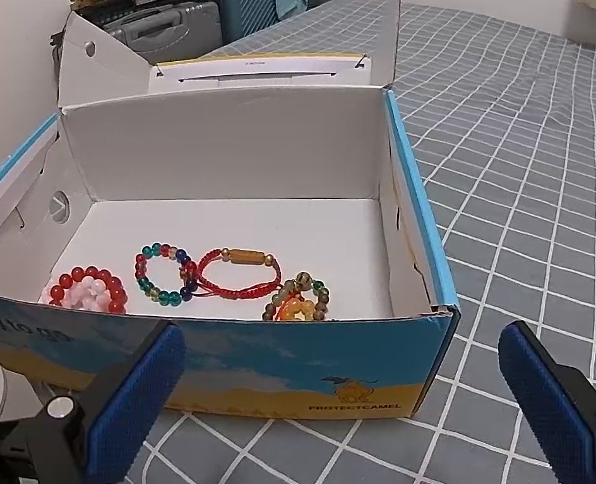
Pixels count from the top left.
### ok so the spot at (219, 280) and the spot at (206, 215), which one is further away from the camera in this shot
spot at (206, 215)

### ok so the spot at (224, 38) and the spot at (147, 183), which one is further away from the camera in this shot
spot at (224, 38)

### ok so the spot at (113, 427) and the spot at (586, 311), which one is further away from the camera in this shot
spot at (586, 311)

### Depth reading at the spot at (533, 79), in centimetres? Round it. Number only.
70

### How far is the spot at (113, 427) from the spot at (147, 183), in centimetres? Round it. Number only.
35

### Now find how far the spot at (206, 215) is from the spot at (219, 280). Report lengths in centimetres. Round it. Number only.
9

